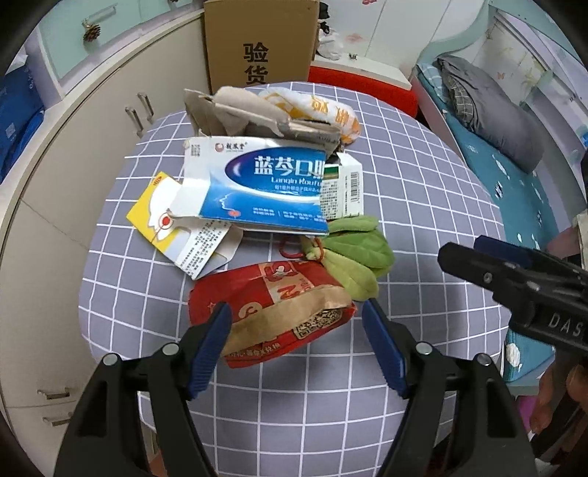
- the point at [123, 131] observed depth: 40 cm
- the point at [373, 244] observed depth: 19 cm
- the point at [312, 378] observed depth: 17 cm
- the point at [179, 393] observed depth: 5 cm
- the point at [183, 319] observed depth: 17 cm
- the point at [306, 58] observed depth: 70 cm
